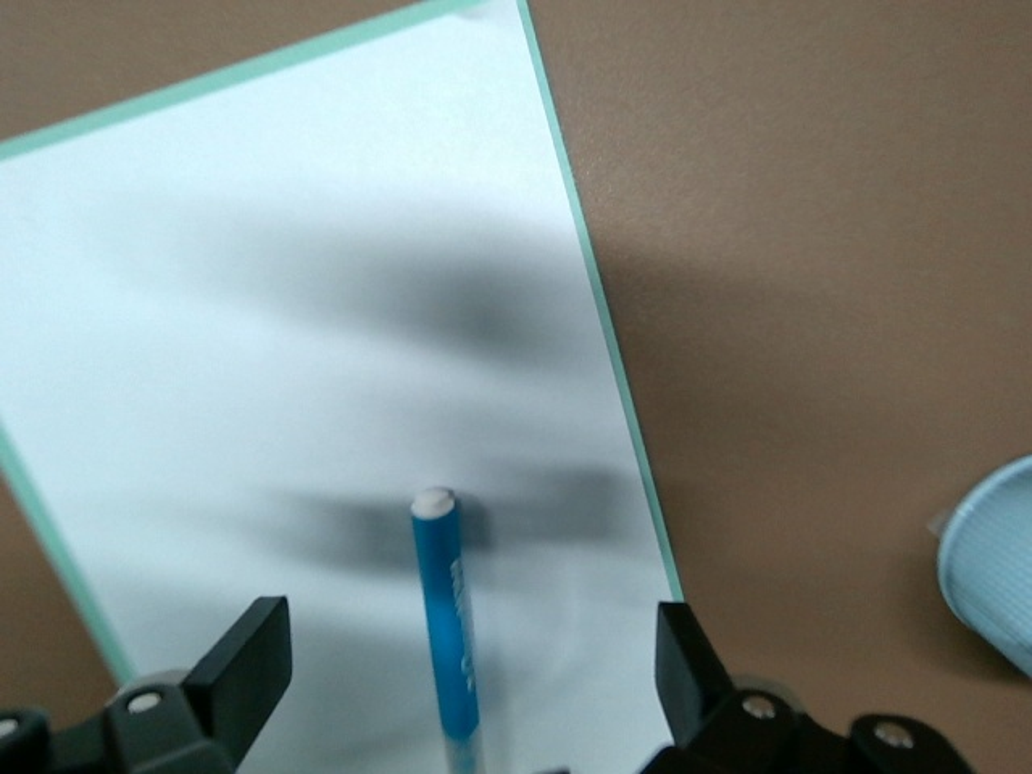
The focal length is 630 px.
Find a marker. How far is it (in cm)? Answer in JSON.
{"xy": [442, 629], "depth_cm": 22.5}
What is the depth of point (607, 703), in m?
0.249
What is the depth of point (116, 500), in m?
0.225
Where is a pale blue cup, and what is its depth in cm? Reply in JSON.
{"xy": [994, 557], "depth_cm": 20.9}
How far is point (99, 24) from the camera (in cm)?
18.8
